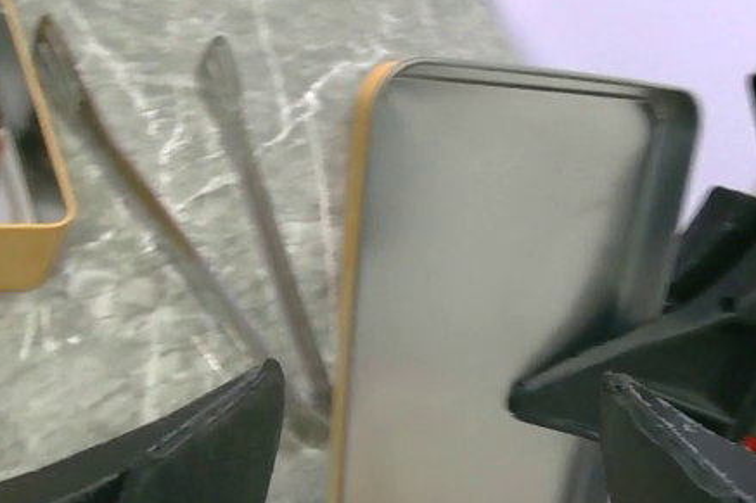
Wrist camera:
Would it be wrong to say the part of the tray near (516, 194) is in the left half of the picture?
Yes
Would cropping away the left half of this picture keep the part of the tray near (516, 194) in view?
Yes
